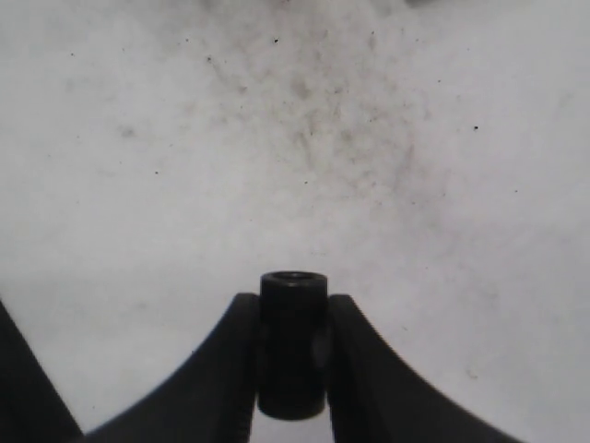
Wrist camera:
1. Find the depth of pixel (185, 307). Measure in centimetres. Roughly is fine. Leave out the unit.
31
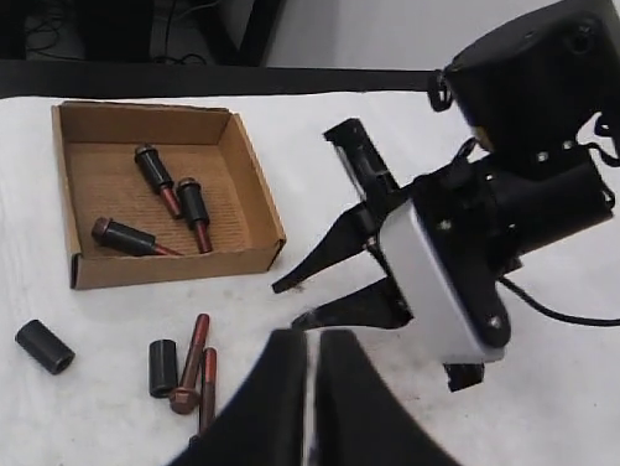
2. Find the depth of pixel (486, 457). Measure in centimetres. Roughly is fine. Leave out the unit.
45
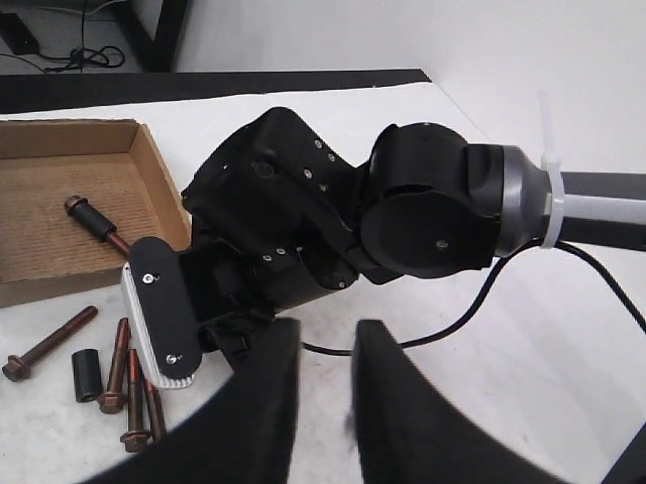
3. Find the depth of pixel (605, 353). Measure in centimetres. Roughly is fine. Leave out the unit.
62
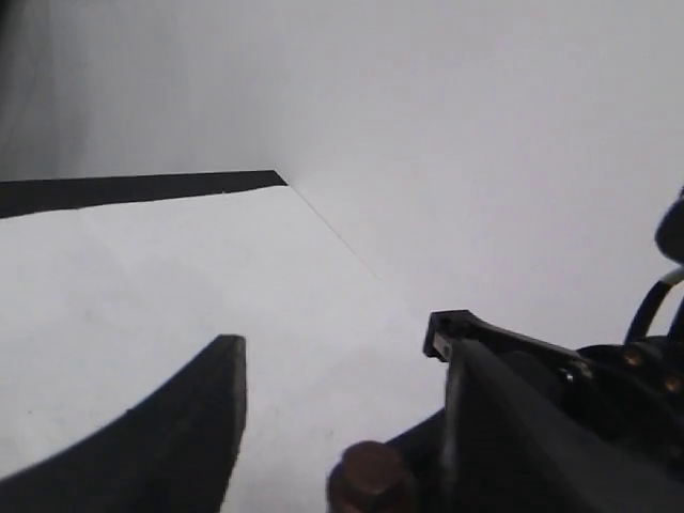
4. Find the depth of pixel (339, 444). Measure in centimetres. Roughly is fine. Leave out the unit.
53
